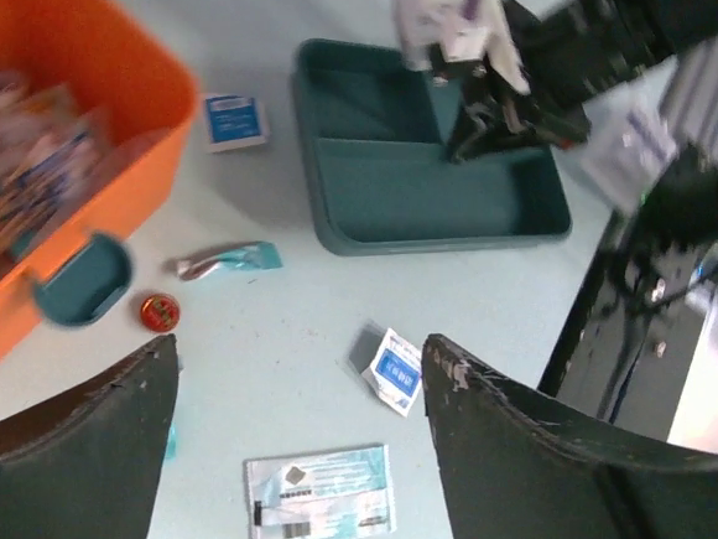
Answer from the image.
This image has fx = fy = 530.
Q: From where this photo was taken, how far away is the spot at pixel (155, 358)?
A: About 12.0cm
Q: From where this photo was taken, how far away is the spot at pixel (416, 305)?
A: About 42.7cm
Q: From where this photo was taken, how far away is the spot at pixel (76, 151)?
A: About 30.2cm
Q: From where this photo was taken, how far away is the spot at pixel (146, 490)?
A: About 11.3cm
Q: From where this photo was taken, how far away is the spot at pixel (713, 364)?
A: About 54.1cm
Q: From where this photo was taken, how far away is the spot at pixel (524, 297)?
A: About 47.2cm
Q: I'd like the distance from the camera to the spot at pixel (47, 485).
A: About 6.8cm
